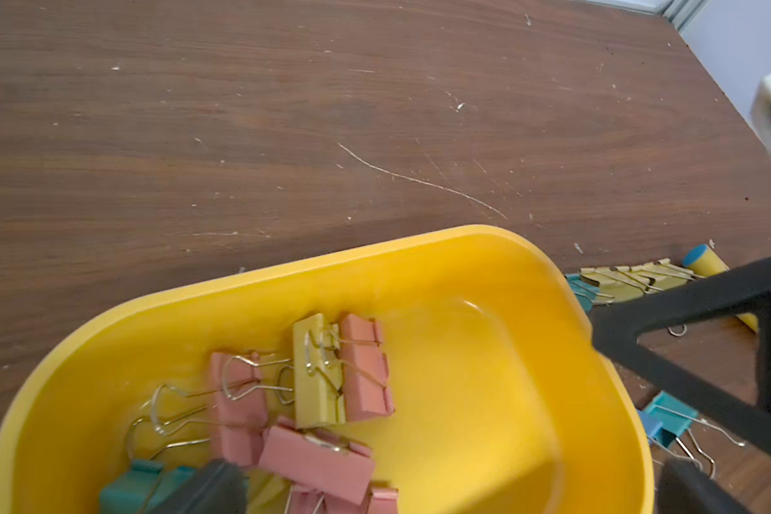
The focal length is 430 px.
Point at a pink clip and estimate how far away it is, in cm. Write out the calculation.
Position in the image: (321, 461)
Edges: (263, 440), (371, 478)
Apparent size = √((371 - 263)² + (478 - 440)²) = 114 px
Physical size ≈ 5.2 cm
Distance from the camera = focal length × physical size / apparent size = 430 × 5.2 / 114 = 19.6 cm
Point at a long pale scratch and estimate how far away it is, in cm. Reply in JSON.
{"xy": [338, 144], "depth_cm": 32.6}
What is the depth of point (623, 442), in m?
0.216
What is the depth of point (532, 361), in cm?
26.9
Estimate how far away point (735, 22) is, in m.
0.601
